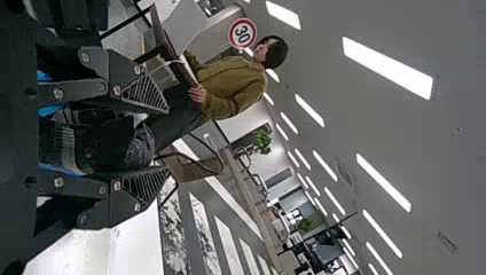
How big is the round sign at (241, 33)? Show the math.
Real span ≈ 42.0 cm
Edges: (229, 33), (256, 33)
Apparent span = 256 - 229 = 27 px
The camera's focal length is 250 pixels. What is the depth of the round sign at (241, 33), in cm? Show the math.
Distance = focal length × real span / apparent span = 250 × 42.0 / 27 = 388.9 cm
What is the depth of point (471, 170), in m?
2.348
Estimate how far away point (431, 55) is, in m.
2.101
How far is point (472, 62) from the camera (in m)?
1.805
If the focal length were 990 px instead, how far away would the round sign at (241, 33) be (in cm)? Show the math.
Distance = focal length × real span / apparent span = 990 × 42.0 / 27 = 1540.0 cm
